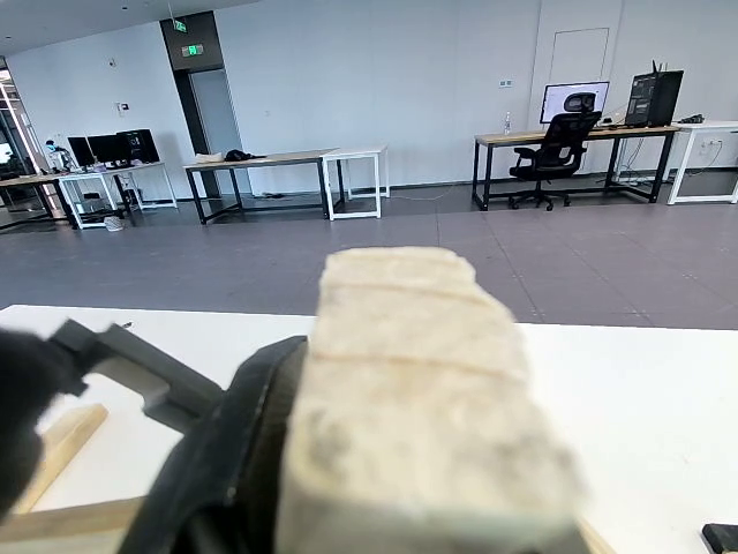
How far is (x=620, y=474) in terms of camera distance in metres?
0.249

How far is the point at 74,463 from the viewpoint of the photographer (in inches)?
11.88

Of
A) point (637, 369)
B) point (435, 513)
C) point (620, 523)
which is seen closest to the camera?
point (435, 513)

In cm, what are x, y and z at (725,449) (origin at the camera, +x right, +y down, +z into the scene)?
(27.0, 11.1, 25.5)

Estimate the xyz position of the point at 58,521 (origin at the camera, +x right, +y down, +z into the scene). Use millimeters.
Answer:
(-167, 120, 185)

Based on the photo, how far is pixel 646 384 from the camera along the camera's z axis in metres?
0.315

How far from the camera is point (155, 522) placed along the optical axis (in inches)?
1.94

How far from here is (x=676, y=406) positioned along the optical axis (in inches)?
11.49

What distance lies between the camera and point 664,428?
0.276 m

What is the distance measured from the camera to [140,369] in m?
0.121

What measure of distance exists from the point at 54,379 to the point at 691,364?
1.520ft

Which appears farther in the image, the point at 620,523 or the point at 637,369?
the point at 637,369

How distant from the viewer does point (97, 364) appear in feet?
0.388

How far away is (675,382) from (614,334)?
7.4 cm

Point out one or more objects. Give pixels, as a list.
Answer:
- pale leg (404, 382)

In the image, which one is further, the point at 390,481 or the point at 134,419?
the point at 134,419

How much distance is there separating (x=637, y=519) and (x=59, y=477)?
1.444 ft
